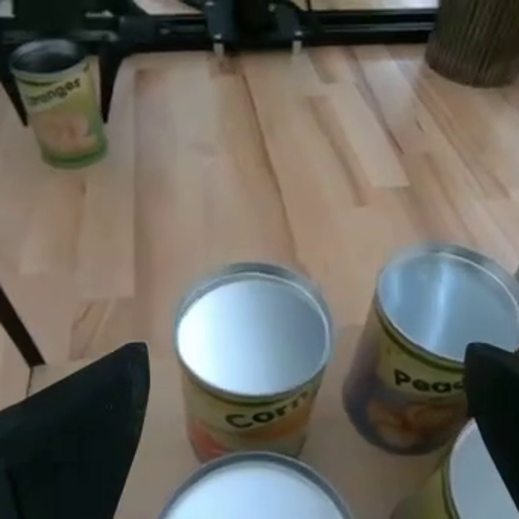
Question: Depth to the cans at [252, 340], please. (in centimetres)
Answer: 20.4

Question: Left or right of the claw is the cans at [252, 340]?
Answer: left

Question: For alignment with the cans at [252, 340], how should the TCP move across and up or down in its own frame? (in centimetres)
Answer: left by 1.7; down by 4.1

